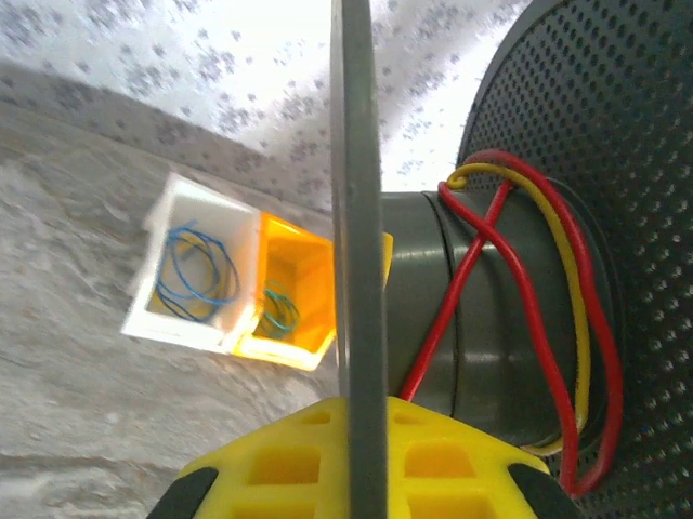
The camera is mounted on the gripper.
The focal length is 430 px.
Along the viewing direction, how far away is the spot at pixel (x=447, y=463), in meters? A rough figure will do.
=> Roughly 0.07 meters.
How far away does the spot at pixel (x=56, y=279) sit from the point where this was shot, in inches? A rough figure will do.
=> It's about 17 inches away.
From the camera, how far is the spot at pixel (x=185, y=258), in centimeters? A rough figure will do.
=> 53 centimeters from the camera.
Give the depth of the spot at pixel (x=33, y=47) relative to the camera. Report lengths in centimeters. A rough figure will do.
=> 44 centimeters or so.
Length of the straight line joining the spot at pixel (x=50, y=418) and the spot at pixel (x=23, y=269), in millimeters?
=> I'd say 148 millimeters.
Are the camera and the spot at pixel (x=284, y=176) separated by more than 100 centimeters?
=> no
